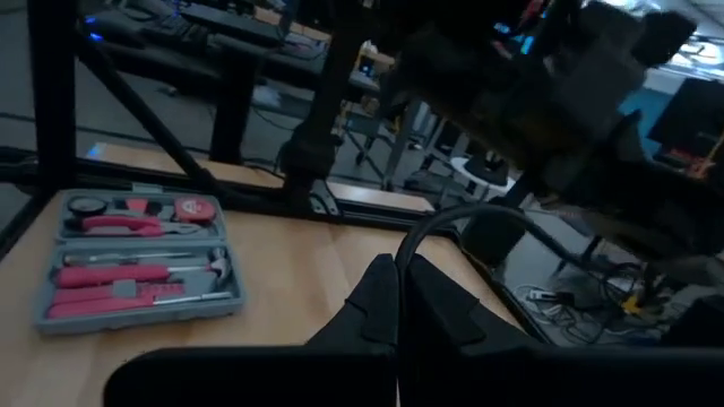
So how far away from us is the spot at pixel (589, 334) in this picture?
roughly 2242 mm
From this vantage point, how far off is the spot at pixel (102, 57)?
roughly 491 mm
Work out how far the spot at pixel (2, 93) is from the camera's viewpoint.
roughly 2373 mm
